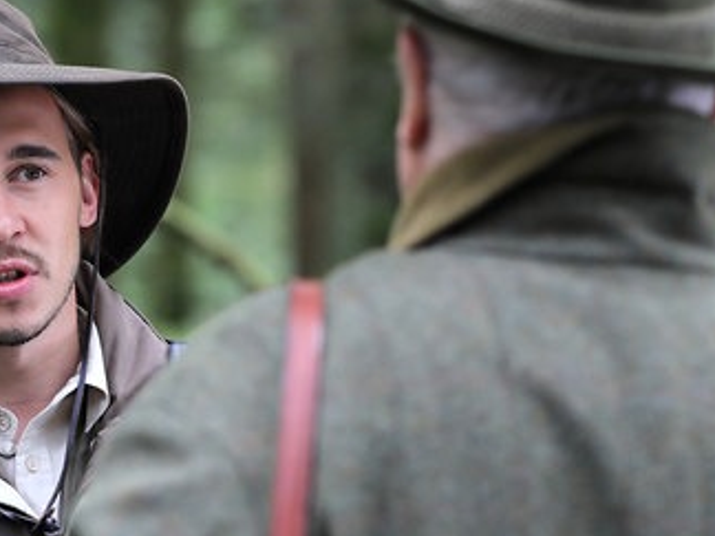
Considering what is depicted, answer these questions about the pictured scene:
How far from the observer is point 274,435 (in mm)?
2154

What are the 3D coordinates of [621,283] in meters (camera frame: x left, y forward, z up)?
(-0.30, 2.31, -0.02)

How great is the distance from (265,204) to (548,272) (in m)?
29.3

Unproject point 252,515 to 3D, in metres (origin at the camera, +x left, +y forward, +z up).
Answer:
(0.11, 2.13, -0.26)

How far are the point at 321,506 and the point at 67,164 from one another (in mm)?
1734

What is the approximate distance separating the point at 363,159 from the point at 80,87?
31.6ft

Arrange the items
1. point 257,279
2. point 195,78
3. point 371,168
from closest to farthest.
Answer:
point 257,279 < point 371,168 < point 195,78

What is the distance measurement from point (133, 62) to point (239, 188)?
9632mm

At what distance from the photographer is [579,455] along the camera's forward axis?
2196 millimetres

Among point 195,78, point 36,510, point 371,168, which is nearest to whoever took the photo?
point 36,510

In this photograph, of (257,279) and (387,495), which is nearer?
(387,495)

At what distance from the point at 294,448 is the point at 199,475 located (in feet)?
0.34

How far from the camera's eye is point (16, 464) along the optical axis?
11.4 feet

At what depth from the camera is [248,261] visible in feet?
31.8

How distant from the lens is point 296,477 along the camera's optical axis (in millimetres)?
2135

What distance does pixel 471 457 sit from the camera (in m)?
2.17

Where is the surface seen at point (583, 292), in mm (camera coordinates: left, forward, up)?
(-251, 2282, -27)

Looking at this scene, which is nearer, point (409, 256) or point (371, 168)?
point (409, 256)

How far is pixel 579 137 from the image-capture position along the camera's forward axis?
234 centimetres

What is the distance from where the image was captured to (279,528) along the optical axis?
2122mm

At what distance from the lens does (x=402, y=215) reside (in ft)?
7.98

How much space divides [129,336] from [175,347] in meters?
0.17

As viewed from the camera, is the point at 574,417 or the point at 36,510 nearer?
the point at 574,417
